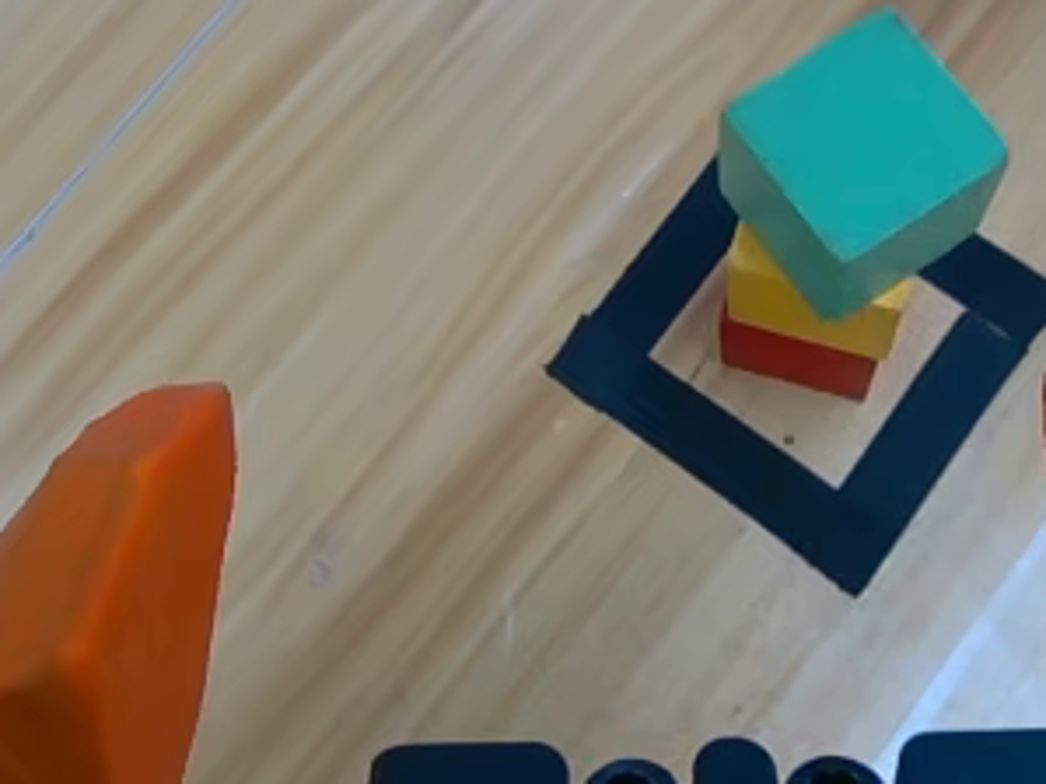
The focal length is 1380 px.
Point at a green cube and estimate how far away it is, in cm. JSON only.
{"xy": [858, 159], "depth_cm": 26.2}
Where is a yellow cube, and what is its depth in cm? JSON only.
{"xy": [764, 299], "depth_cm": 32.3}
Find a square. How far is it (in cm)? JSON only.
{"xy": [844, 526], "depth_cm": 36.0}
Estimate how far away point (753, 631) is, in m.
0.355
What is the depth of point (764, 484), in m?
0.365
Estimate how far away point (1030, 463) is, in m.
0.359
